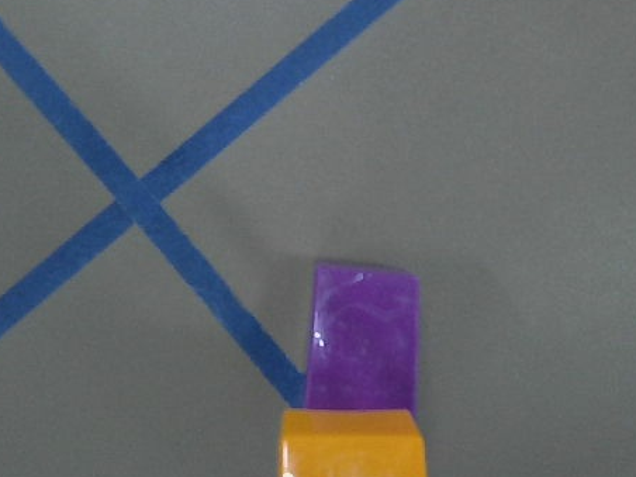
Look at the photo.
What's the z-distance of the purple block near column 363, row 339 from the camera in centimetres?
18.9 centimetres
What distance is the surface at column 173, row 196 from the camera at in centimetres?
20.9 centimetres
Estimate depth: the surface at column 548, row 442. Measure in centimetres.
21.6 centimetres
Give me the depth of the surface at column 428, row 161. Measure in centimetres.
21.0 centimetres
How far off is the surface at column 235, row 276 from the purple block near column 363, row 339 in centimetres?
4.8 centimetres
